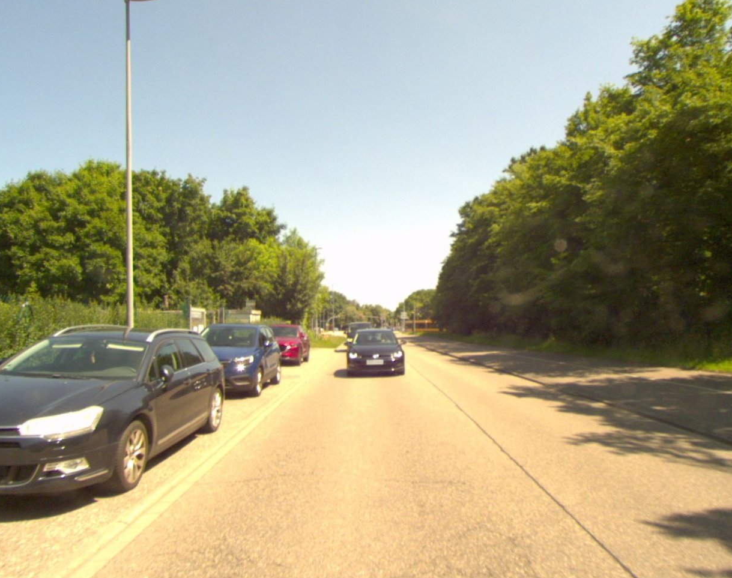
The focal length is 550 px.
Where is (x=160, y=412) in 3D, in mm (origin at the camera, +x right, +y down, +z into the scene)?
(-2162, 1299, 5694)

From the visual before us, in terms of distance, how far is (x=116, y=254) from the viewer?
35.8 meters

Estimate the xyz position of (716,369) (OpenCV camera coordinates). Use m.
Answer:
(9.40, 2.18, 14.39)

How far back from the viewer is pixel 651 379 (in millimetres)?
14314

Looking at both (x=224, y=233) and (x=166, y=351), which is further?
(x=224, y=233)

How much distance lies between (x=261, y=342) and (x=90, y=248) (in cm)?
2777

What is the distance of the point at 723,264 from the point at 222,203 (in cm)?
4024

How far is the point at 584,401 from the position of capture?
11.7 m

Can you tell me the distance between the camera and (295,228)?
52456 mm

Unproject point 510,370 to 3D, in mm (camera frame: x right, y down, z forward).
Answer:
(5114, 2905, 19199)

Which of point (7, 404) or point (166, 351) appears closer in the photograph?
point (7, 404)

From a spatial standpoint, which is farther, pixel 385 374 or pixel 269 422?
pixel 385 374

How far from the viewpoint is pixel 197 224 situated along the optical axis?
46.6m

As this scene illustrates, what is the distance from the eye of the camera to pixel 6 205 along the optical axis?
4209 cm

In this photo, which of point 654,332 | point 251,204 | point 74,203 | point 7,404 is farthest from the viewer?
point 251,204

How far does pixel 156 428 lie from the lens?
5.64 metres

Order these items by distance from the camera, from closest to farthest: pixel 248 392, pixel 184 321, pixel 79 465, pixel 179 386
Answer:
pixel 79 465 < pixel 179 386 < pixel 248 392 < pixel 184 321

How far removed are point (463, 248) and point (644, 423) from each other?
2184 inches

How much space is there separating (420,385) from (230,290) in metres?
32.0

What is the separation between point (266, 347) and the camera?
12401 mm

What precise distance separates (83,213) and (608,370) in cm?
3354

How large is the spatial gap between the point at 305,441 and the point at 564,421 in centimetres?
431

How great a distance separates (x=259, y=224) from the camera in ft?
159
